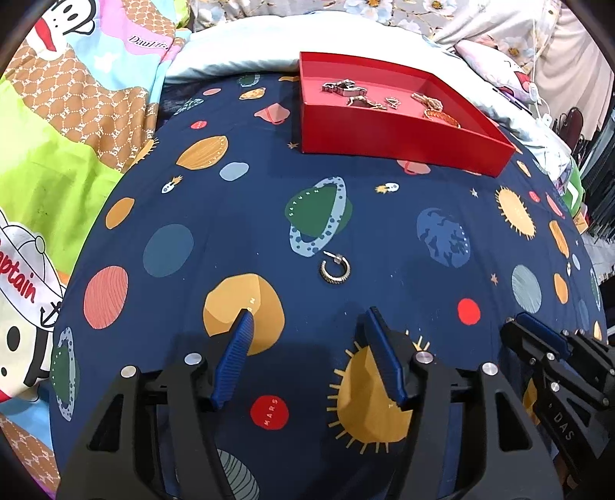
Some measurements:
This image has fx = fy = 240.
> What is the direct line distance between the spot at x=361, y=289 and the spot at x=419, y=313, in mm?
Approximately 40 mm
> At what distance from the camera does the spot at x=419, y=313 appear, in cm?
Approximately 12.9 cm
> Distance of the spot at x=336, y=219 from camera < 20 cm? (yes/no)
Yes
